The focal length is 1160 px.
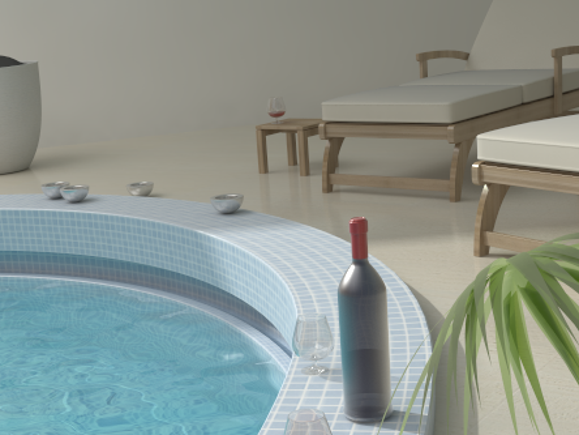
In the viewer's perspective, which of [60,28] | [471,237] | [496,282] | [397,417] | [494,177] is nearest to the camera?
[496,282]

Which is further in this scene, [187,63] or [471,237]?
[187,63]

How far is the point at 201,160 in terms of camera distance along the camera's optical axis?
6906 mm

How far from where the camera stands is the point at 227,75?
27.1 ft

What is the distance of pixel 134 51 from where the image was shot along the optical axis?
810 cm

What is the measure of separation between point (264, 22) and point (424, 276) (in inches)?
183

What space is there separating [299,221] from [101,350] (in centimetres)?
116

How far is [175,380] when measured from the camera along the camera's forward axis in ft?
12.6

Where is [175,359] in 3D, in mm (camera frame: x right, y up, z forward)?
(-402, -502, 4051)

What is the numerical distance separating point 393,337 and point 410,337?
0.04 metres

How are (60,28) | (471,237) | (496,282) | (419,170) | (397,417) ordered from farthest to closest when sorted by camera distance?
(60,28)
(419,170)
(471,237)
(397,417)
(496,282)

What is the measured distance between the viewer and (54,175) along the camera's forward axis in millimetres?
6760

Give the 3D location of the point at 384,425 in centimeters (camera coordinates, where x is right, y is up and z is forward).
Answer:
(20, -44, 247)

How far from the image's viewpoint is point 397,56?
8531mm

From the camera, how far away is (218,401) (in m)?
3.62

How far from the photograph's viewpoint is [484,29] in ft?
21.4

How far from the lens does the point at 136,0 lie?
26.4 ft

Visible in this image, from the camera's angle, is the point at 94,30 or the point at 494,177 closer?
the point at 494,177

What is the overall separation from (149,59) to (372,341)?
5.96 m

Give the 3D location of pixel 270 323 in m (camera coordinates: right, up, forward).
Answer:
(-0.07, -0.39, 4.32)

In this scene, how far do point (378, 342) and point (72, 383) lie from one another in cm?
172

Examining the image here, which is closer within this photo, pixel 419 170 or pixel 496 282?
pixel 496 282

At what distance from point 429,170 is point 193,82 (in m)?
2.76
